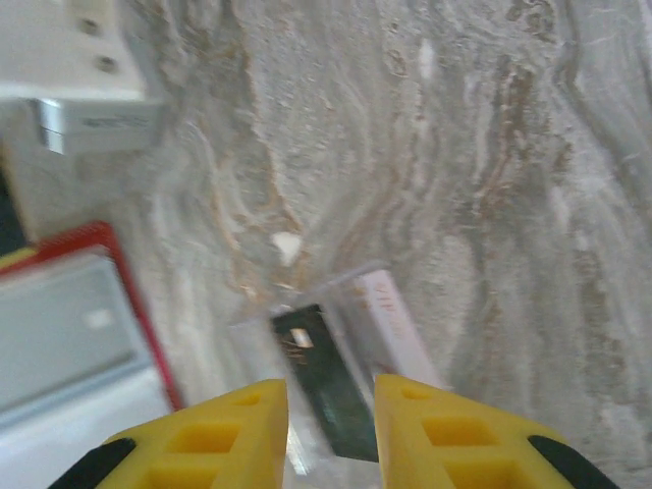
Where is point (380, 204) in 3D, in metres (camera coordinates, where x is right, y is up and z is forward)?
(0.036, 0.028, 0.274)

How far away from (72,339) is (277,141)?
0.544 feet

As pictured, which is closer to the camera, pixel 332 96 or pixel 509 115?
pixel 332 96

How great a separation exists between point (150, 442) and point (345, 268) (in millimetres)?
202

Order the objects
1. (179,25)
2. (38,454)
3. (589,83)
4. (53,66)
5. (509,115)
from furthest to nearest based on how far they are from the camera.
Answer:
1. (589,83)
2. (509,115)
3. (179,25)
4. (38,454)
5. (53,66)

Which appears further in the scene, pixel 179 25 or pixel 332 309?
pixel 179 25

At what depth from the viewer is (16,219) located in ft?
0.51

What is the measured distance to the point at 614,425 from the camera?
0.30m

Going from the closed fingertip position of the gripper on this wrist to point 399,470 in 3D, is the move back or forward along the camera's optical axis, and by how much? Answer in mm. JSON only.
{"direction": "back", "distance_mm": 26}

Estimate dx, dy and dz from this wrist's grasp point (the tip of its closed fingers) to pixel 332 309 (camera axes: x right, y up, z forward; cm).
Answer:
(0.2, 0.3, 11.0)

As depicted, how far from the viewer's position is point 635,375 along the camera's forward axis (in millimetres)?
306

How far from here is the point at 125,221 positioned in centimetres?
23.2

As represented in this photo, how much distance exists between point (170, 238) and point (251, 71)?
123mm

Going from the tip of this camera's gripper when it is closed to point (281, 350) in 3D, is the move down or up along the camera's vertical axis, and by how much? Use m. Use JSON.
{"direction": "down", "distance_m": 0.029}

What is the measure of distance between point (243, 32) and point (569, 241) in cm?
28.6

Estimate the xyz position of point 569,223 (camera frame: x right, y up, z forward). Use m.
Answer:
(0.191, 0.017, 0.311)

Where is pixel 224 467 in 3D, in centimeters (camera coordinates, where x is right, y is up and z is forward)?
(-1.5, -3.2, 5.8)

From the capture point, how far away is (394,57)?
292mm

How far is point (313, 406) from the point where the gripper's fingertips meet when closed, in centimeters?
14.8

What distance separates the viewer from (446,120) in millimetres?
296

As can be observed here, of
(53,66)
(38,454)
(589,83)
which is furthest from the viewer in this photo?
(589,83)

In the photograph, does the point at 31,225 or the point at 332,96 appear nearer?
the point at 31,225

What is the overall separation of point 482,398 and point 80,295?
26.1 centimetres

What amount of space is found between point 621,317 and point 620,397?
6.1 centimetres

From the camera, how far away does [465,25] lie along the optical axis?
312 millimetres

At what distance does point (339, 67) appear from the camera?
0.28 metres

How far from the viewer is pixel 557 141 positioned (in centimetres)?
31.9
